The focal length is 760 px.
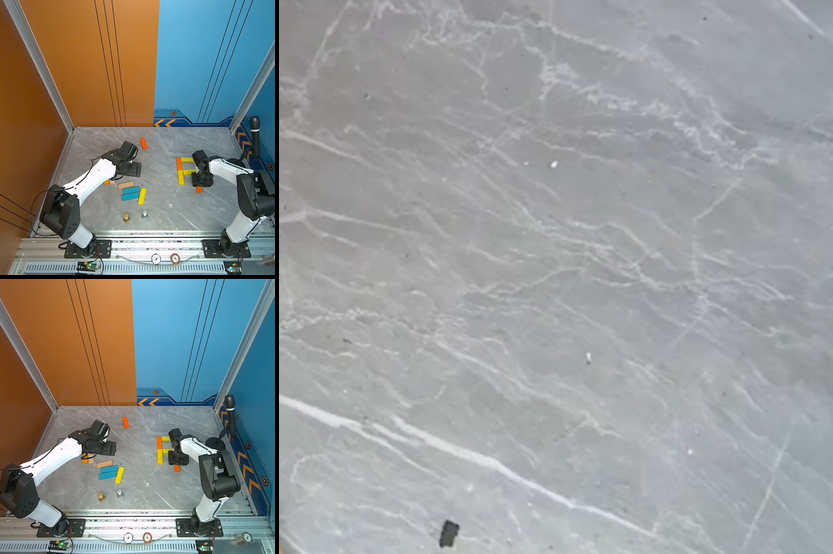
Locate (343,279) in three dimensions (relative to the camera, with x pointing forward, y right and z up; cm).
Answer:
(20.2, -5.7, 0.0)

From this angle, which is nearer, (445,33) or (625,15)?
(445,33)

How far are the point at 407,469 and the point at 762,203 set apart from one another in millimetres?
127

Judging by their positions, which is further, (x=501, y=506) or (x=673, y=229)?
(x=673, y=229)

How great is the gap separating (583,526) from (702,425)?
4.5cm

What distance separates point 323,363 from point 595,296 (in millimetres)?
81

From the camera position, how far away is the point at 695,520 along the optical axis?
249 millimetres

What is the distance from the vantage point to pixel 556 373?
230 millimetres

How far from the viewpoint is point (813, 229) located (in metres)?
0.265

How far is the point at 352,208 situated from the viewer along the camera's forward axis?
204mm

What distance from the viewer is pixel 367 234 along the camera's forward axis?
205 mm

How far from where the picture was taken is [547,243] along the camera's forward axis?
0.750 feet

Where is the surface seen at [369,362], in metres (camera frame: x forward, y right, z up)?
(0.205, -0.051, -0.022)

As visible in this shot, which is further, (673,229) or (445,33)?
(673,229)

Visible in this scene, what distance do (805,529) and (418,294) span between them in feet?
0.446

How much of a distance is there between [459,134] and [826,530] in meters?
0.158

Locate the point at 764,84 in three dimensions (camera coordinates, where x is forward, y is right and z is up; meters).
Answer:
(0.258, 0.055, 0.052)

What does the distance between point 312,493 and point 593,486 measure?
0.269 feet

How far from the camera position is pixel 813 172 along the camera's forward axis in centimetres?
26.5

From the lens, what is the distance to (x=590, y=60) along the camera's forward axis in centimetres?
23.5

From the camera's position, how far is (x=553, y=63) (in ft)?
0.753
